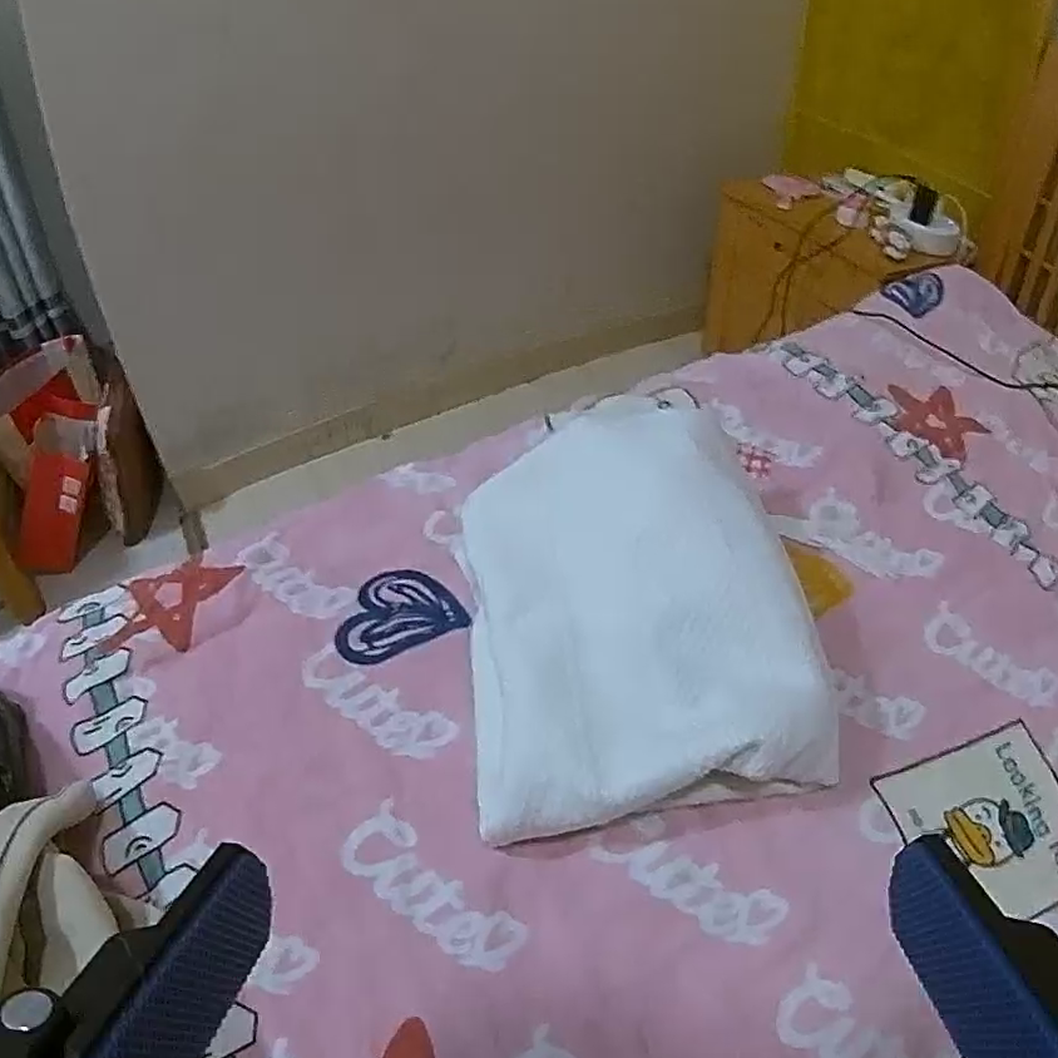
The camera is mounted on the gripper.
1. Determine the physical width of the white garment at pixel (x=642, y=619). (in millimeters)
Roughly 272 millimeters
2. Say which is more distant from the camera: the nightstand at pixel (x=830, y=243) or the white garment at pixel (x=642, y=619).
The nightstand
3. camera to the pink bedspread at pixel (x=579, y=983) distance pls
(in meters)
Roughly 0.489 meters
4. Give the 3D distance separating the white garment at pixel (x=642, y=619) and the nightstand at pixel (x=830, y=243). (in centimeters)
Roughly 99.2 centimeters
